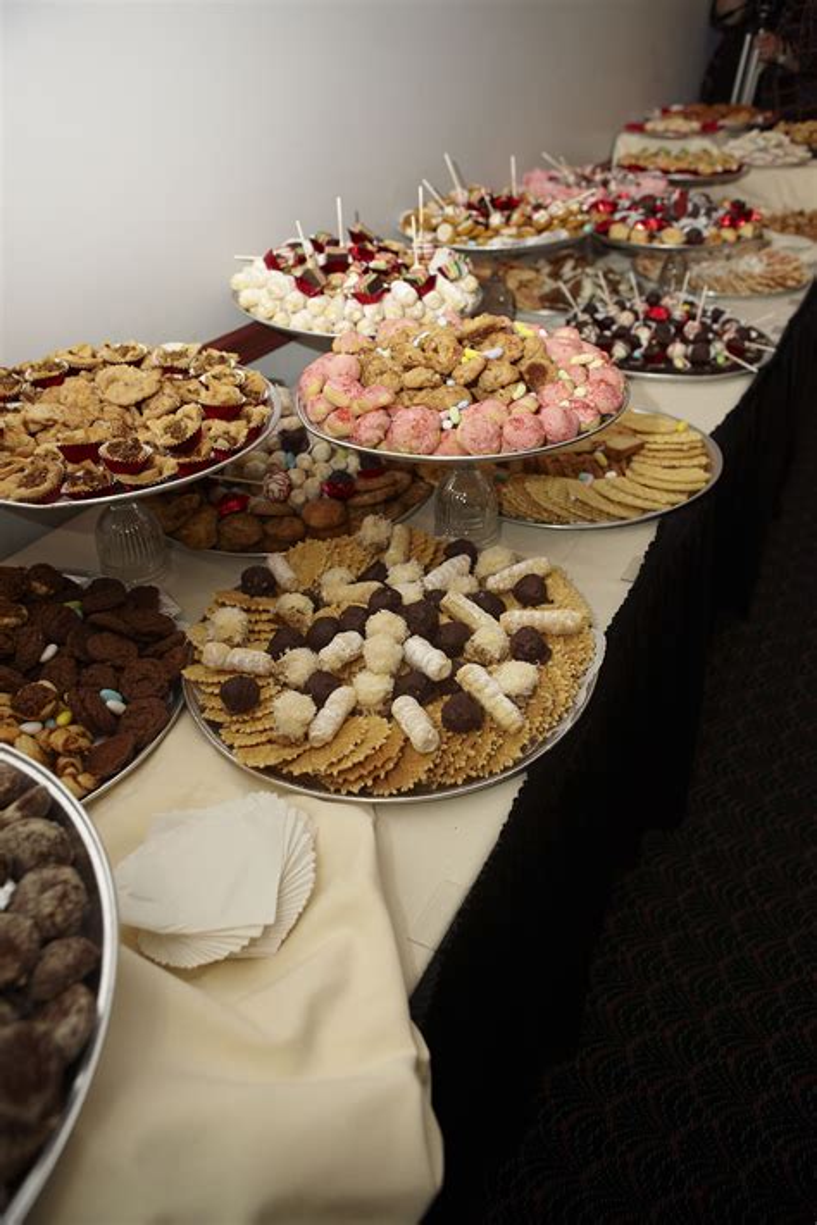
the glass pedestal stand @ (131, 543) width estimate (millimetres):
94
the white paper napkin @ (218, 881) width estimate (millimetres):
119
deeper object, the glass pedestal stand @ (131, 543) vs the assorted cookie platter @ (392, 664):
glass pedestal stand
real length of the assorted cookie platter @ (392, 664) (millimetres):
379
